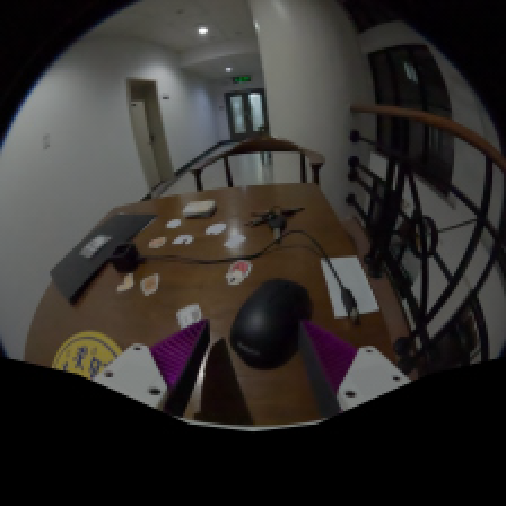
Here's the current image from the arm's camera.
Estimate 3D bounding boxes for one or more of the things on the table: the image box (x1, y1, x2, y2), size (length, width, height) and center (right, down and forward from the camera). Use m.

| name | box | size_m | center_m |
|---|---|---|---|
| black computer mouse | [230, 278, 312, 368] | [0.090, 0.059, 0.043] | [0.020, 0.070, 0.186] |

